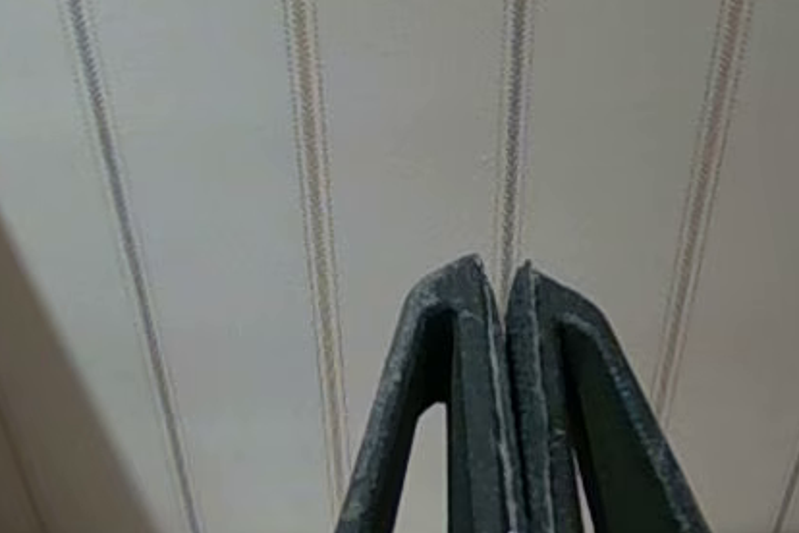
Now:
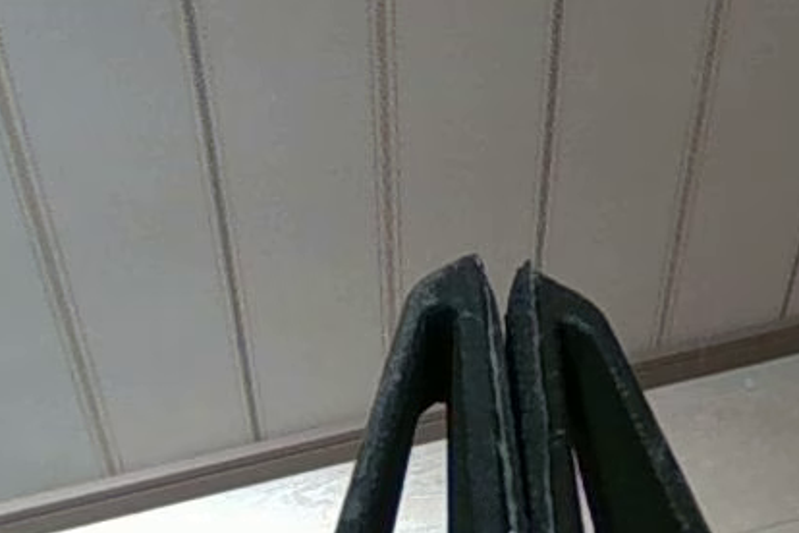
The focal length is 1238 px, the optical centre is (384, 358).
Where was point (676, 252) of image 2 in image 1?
out of view
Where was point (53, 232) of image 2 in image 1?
[338, 335]
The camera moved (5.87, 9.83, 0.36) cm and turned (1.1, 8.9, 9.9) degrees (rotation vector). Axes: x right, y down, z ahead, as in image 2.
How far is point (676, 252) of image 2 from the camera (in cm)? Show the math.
Same point in image 1: out of view, so can't triangulate
Depth by eye ≈ 94.7 cm
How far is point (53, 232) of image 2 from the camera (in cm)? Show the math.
Same point in image 1: (338, 335)
Lens distortion: small
Corrected for the turn = (338, 335) rotated by (-1.1, -8.9, -9.9) degrees = (142, 384)
Shift in y = 384 - 232 = 152 px
Pixels from centre = 384 - 358 = 26 px
Depth = (focal length × move down - pixels from centre × move ahead) / shift = (1238 × 9.83 - 26 × 0.36) / 152 = (12169.54 - 9.36) / 152 = 12160.18 / 152 = 80.0 cm
